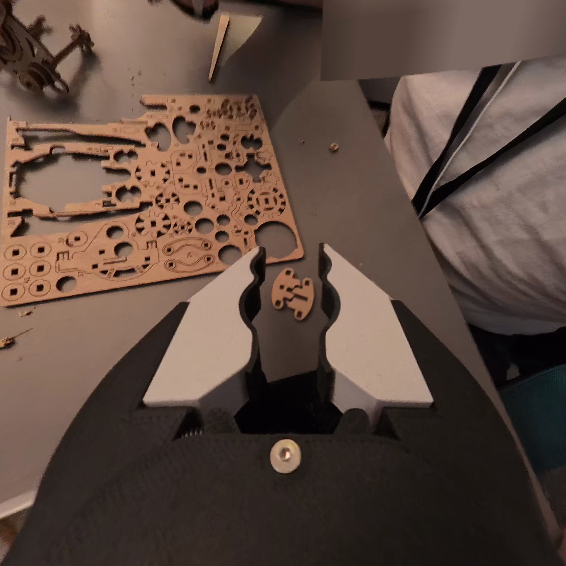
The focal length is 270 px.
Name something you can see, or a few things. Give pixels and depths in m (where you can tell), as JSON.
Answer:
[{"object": "tiny wooden ring", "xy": [333, 146]}, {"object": "grey table", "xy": [337, 195], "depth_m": 0.225}, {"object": "big wooden sheet", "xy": [142, 195], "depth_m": 0.188}, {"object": "half-built wooden model", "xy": [19, 48], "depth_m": 0.181}]

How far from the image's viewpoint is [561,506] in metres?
0.755

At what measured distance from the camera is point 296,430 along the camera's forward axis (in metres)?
0.151

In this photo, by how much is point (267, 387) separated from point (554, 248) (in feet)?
0.748

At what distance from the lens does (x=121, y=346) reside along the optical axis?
15.9cm

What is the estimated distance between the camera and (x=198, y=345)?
8.0cm

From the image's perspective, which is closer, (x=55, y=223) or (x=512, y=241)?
(x=55, y=223)

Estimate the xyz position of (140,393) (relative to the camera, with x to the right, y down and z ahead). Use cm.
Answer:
(-3.5, 2.7, 6.8)

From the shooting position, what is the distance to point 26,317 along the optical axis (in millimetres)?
156

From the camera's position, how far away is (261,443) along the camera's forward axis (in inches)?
2.11

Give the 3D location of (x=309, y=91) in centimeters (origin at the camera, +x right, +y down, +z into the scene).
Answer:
(2.8, -19.7, 26.2)

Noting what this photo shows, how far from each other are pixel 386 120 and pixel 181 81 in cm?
34.9

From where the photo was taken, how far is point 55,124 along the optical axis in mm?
191

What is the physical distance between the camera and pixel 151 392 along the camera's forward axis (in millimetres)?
68

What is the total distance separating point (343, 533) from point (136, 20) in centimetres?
38.8

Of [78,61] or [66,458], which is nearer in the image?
[66,458]

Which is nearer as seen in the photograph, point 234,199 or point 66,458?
point 66,458

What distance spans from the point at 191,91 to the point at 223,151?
0.076 m
